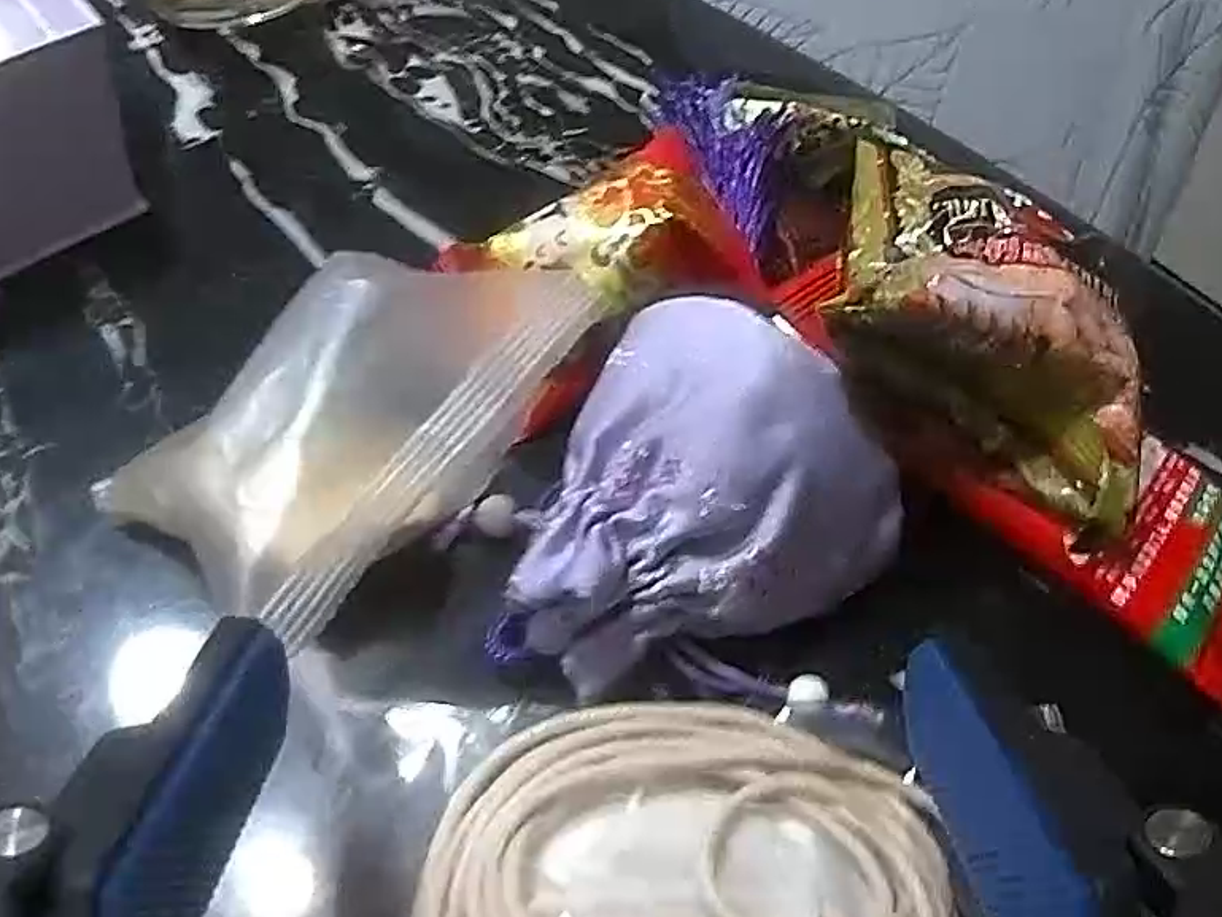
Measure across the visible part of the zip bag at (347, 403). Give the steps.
Physical size ≈ 4.6 cm
Edge pixels: (270, 325), (457, 514)
Size in the image = sqrt((457 - 270)^2 + (514 - 325)^2) = 266 px
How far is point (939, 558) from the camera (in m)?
0.186
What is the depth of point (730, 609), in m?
0.152
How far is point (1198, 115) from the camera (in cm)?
44.9
